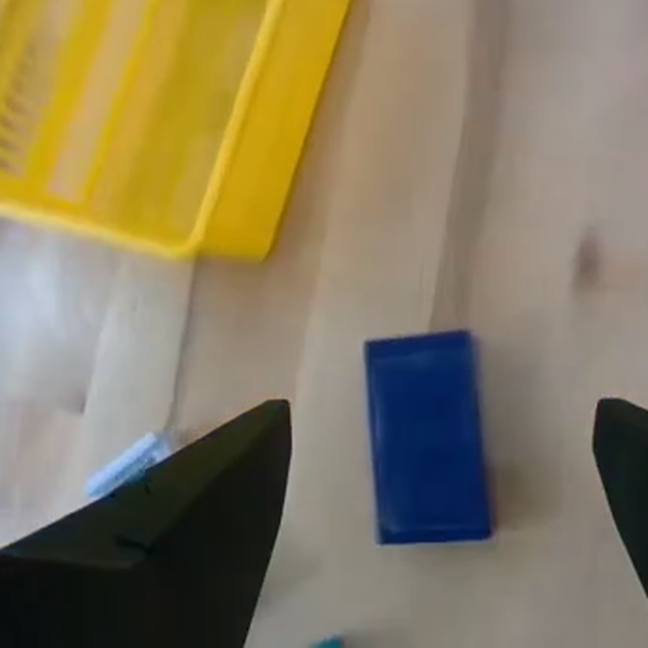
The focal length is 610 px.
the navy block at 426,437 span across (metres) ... 0.031
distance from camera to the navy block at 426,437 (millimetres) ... 173
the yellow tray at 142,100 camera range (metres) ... 0.243
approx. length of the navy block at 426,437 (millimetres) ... 59
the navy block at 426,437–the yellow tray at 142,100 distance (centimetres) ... 17.7
